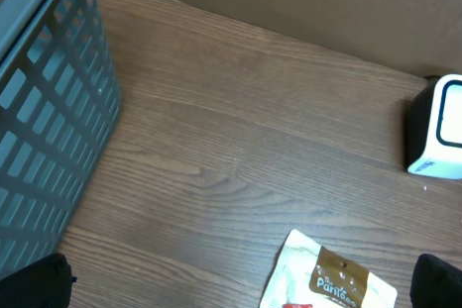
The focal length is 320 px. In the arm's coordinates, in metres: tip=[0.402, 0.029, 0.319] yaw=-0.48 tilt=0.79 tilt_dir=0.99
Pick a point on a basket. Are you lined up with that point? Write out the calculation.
Basket: pixel (19, 87)
Spot straight below the gripper: (209, 268)
Gap right in the image ≈ -0.134 m
Gap up in the image ≈ 0.112 m
Image right, in the arm's axes = (cos(yaw), sin(yaw)) = (cos(-0.48), sin(-0.48)) = (0.887, -0.462)
Image up, in the arm's axes = (-sin(yaw), cos(yaw)) = (0.462, 0.887)
Move = gap right × image right + gap up × image up = -0.134 × (0.887, -0.462) + 0.112 × (0.462, 0.887) = (-0.067, 0.161) m
New position = tip + move = (0.402, 0.029) + (-0.067, 0.161) = (0.335, 0.190) m
Length of the move = √((-0.067)² + 0.161²) = 0.174 m
Lined up (within 0.02 m)? 0.174 ≥ 0.02, so no
